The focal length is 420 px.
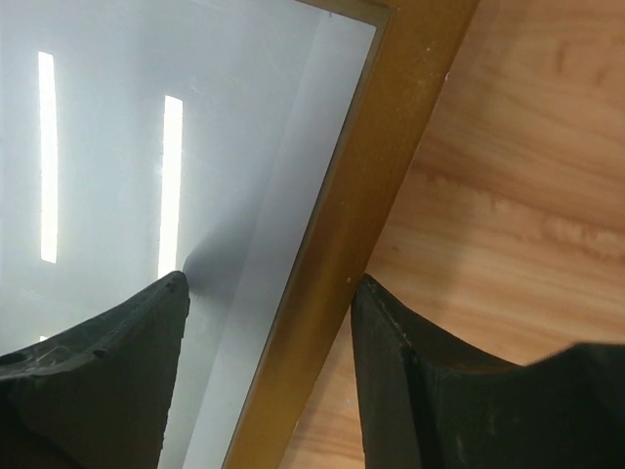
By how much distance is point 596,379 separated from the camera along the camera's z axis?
3.5cm

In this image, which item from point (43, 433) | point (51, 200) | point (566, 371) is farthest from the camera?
point (51, 200)

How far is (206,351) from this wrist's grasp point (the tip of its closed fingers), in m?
0.044

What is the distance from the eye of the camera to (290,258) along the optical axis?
152 mm

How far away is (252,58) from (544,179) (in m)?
0.101

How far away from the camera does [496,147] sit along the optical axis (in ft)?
0.456

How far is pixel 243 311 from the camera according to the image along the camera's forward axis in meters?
0.161

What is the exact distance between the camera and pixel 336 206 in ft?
0.452

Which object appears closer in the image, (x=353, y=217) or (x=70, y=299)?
(x=353, y=217)

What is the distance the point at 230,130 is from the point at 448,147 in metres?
0.072

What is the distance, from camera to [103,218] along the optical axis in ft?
0.499

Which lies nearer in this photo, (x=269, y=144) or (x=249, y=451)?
(x=269, y=144)

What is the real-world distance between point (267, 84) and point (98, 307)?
11.2cm

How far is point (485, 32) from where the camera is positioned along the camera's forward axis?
0.128 meters

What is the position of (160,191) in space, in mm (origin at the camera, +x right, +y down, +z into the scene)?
(-55, -15, 147)

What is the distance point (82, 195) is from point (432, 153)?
4.97 inches

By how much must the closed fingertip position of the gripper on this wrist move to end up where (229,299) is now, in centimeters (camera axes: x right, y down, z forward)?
(-1.4, 0.8, 1.1)

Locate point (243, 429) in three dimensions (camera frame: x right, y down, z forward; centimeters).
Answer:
(-2.9, 8.2, 17.4)

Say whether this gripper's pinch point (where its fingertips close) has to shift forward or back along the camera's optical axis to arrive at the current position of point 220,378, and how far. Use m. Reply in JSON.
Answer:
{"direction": "forward", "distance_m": 0.025}

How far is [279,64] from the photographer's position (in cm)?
13.0

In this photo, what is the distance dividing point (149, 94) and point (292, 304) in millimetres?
88

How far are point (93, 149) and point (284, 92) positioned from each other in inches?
2.84

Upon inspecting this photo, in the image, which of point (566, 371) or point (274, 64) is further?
point (274, 64)

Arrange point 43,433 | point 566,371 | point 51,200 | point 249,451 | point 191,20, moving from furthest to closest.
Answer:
point 249,451 > point 51,200 > point 191,20 > point 43,433 > point 566,371

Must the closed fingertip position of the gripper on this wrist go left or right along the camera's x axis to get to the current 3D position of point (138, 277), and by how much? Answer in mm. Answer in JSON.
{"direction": "left", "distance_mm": 50}

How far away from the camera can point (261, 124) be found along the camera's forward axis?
5.38 inches

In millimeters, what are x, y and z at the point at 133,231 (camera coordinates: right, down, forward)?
(-68, -1, 153)
